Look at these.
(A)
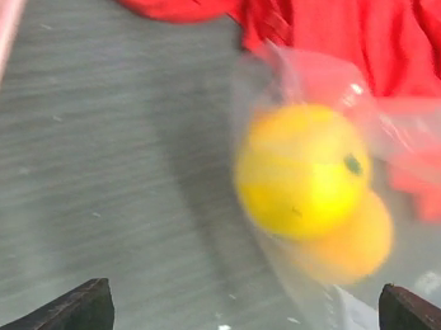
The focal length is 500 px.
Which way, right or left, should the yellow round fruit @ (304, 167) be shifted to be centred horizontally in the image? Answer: left
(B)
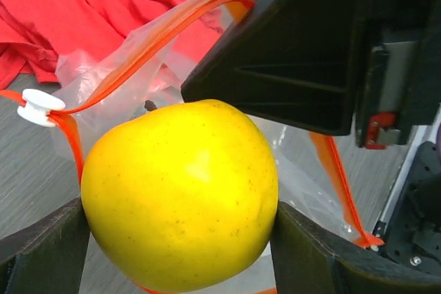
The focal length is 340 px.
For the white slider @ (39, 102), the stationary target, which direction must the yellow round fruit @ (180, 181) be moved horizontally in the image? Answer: left
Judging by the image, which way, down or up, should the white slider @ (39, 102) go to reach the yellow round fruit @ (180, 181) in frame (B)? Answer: down
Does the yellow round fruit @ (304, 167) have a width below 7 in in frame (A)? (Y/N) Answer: Y
